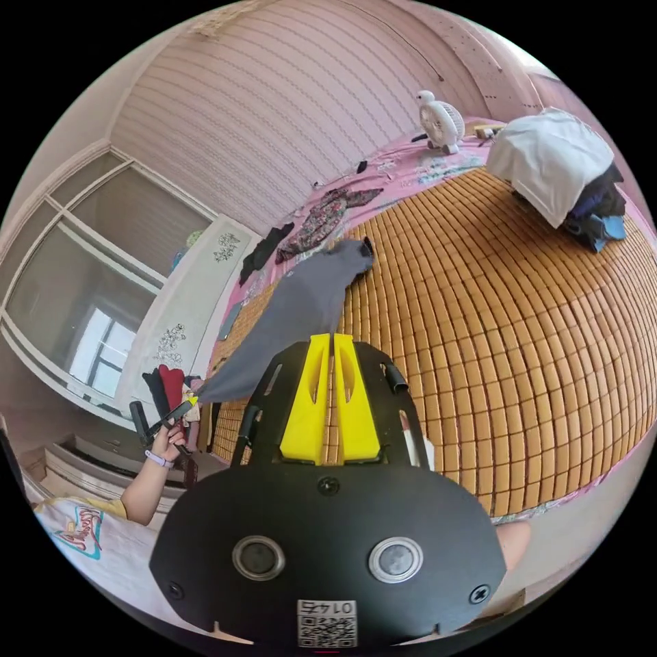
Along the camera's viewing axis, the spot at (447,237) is 29.8 cm out.
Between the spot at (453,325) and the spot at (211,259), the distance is 141.9 cm.
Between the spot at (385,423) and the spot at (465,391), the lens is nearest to the spot at (385,423).
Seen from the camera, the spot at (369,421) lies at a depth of 6.6 cm.
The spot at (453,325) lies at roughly 23.2 cm from the camera.
